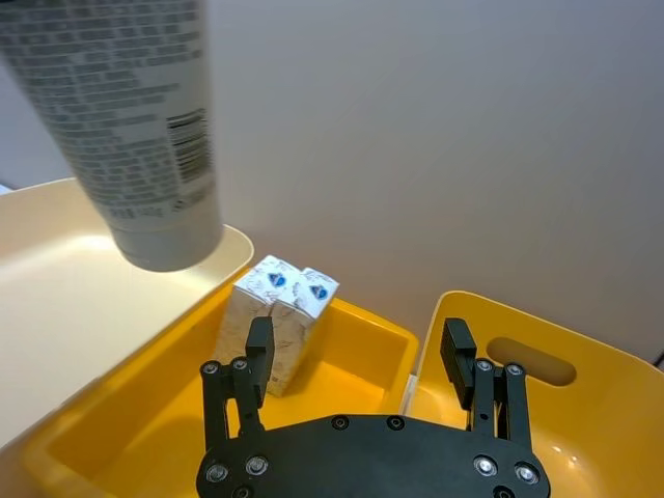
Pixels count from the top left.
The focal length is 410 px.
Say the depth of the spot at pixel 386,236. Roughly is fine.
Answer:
39 centimeters
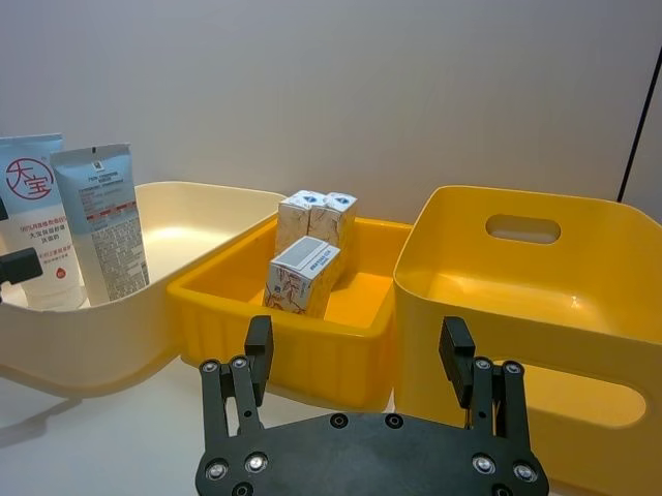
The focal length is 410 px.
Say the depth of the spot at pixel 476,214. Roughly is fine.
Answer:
48 centimeters
